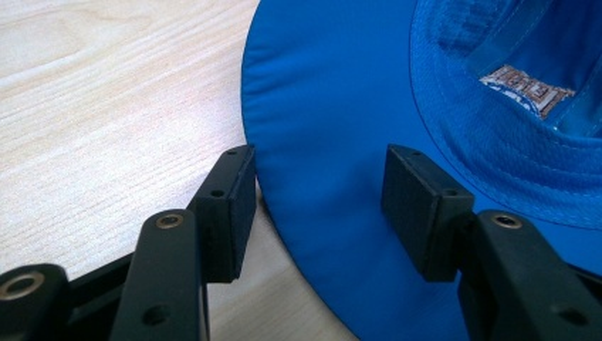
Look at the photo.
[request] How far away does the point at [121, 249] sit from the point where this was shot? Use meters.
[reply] Looks like 0.104 meters.
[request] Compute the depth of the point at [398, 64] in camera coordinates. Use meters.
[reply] About 0.116 meters from the camera.
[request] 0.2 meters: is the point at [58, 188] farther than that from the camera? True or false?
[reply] False.
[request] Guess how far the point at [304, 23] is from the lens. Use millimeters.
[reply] 111 millimeters from the camera.
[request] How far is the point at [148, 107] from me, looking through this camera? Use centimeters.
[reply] The camera is 12.5 centimeters from the point at [148, 107].
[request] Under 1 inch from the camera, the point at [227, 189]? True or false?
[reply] False.
